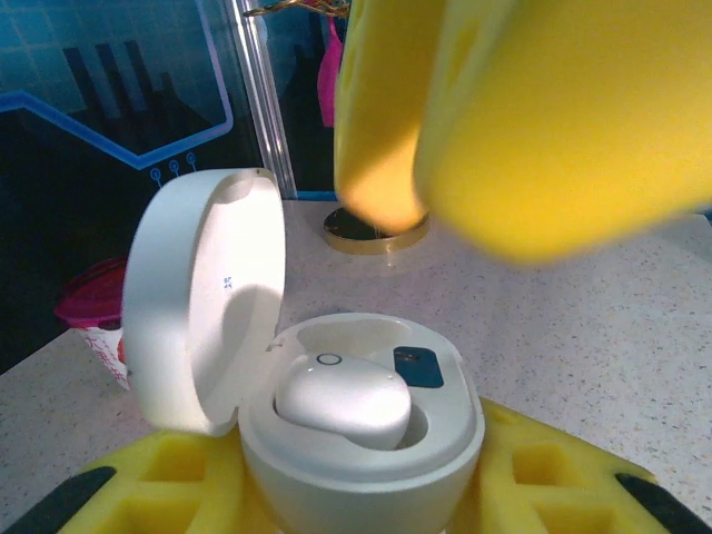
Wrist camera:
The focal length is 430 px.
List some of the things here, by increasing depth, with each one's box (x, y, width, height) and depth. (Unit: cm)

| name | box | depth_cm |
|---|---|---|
| white wireless earbud | [275, 354, 137, 97] | 6.3 |
| pink lidded cup | [55, 258, 74, 131] | 35.6 |

